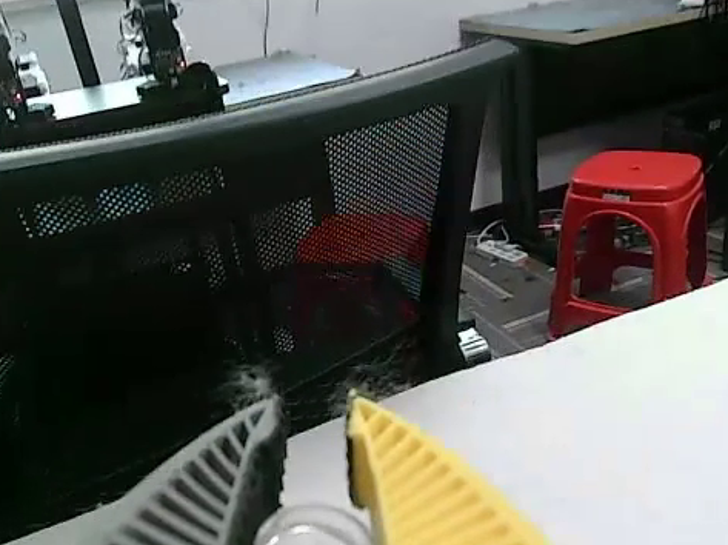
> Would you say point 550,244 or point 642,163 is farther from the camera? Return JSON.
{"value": "point 550,244"}
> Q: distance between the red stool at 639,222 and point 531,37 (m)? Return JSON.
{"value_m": 0.73}
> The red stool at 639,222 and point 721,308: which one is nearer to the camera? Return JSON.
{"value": "point 721,308"}
